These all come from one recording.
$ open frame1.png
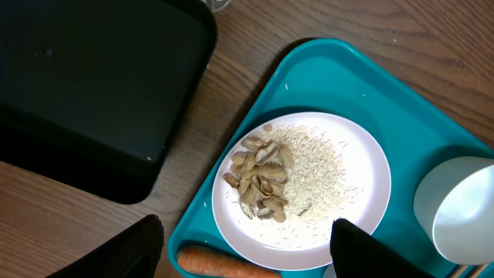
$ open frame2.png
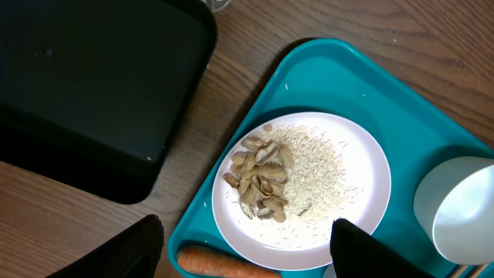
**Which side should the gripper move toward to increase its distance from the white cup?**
left

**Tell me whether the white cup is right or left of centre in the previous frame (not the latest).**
right

